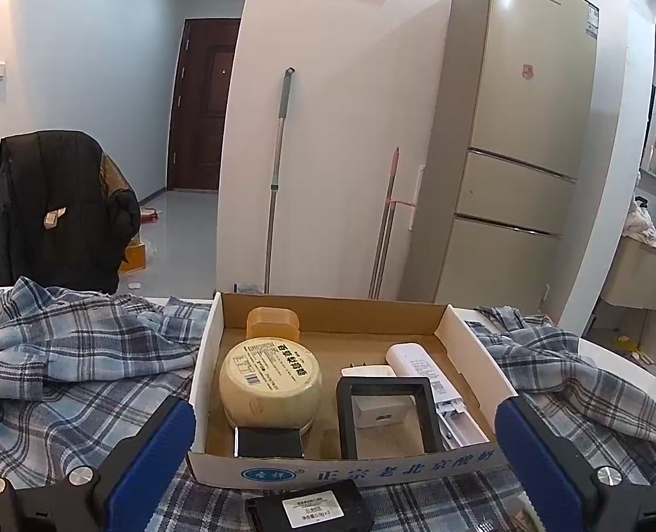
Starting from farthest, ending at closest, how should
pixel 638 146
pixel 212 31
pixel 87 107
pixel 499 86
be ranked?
pixel 212 31 → pixel 87 107 → pixel 638 146 → pixel 499 86

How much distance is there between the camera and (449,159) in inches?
52.26

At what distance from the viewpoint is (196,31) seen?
3384 mm

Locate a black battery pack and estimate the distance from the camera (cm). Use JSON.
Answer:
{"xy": [310, 518], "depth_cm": 16.1}

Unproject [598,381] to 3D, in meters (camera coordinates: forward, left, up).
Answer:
(0.266, -0.262, -0.108)

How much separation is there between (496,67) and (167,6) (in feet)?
11.674

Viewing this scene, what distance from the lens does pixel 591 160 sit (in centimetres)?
134.1

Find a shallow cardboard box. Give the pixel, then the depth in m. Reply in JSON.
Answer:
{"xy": [342, 471], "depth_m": 0.186}

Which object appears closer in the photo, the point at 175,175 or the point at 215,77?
the point at 215,77

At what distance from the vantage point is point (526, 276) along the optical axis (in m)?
1.348

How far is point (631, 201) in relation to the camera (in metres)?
1.344

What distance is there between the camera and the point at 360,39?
4.605 feet

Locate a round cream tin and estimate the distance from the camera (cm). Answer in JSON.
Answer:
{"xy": [270, 383], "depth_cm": 21.9}

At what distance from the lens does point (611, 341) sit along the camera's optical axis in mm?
1943

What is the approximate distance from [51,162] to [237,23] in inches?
132.13

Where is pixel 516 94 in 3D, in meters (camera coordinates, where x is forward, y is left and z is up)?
(1.063, -0.662, 0.630)

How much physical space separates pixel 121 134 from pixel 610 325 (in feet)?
14.207

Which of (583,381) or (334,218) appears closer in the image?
(583,381)

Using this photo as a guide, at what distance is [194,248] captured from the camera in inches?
97.86

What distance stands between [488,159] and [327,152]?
727mm
